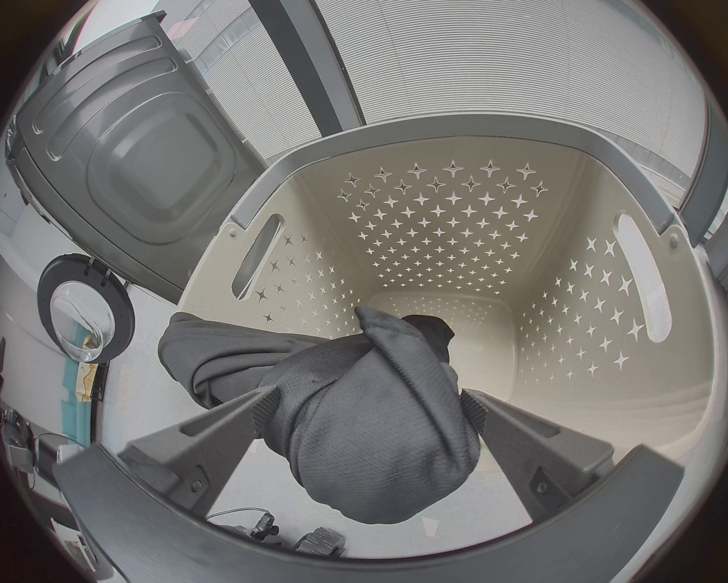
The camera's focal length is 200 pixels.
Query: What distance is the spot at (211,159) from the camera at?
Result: 0.299 m
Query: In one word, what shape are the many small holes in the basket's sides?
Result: Star
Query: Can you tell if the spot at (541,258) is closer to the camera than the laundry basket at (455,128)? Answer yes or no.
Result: No
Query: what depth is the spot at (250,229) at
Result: 0.194 m
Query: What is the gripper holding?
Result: A dark grey cloth
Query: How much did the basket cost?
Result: The photo can't show what the basket cost.
